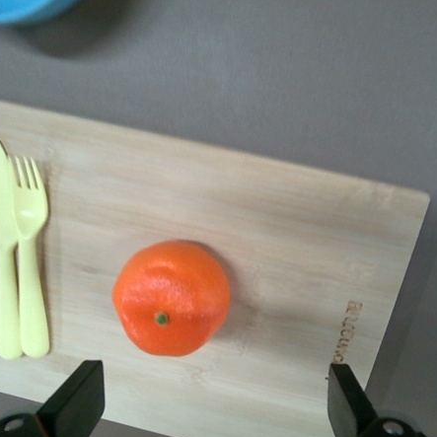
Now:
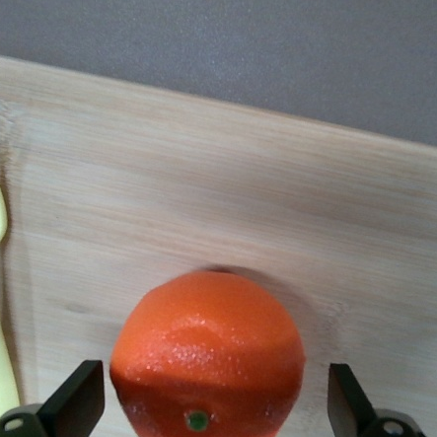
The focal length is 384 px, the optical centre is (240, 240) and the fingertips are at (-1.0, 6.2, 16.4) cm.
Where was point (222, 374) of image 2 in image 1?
[177, 293]
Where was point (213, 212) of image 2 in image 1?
[178, 206]
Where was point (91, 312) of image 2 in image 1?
[99, 272]
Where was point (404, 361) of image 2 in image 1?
[300, 303]
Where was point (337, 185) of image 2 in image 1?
[251, 189]
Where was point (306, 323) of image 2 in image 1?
[236, 277]
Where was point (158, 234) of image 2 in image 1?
[143, 220]
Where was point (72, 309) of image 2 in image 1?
[87, 270]
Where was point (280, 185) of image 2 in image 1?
[218, 189]
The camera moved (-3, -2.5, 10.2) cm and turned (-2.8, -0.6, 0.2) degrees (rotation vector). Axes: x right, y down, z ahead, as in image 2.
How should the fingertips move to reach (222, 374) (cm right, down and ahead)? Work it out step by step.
In image 1: (177, 293)
Lens distortion: small
With the camera's turn undone = (177, 293) rotated by (2.8, 0.6, -0.2) degrees = (182, 274)
Shift in y = 274 - 374 = -100 px
Pixels from centre = 274 - 240 = 34 px
Depth = (focal length × move down - pixels from centre × move ahead) / shift = (384 × (-2.5) - 34 × 10.2) / (-100) = (-960 - 346.8) / (-100) = -1306.8 / (-100) = 13.1 cm
Right of the camera = (x - centre x) × depth / focal length = (222 - 240) × 13.1 / 384 = -0.6 cm
Down from the camera = (y - centre y) × depth / focal length = (374 - 240) × 13.1 / 384 = 4.6 cm
From the fingertips = (right, down, depth) - fingertips = (-0.6, 4.6, 13.1) - (-1.0, 6.2, 16.4) = (0.4, -1.6, -3.3) cm
Is that point where the fingertips would close? no
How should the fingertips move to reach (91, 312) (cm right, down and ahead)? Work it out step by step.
In image 1: (99, 272)
Lens distortion: small
With the camera's turn undone = (99, 272) rotated by (2.8, 0.6, -0.2) degrees = (104, 254)
Shift in y = 254 - 312 = -58 px
Pixels from centre = 254 - 240 = 14 px
Depth = (focal length × move down - pixels from centre × move ahead) / shift = (384 × (-2.5) - 14 × 10.2) / (-58) = (-960 - 142.8) / (-58) = -1102.8 / (-58) = 19.0 cm
Right of the camera = (x - centre x) × depth / focal length = (91 - 240) × 19.0 / 384 = -7.4 cm
Down from the camera = (y - centre y) × depth / focal length = (312 - 240) × 19.0 / 384 = 3.6 cm
From the fingertips = (right, down, depth) - fingertips = (-7.4, 3.6, 19.0) - (-1.0, 6.2, 16.4) = (-6.4, -2.6, 2.6) cm
Is that point where the fingertips would close? no
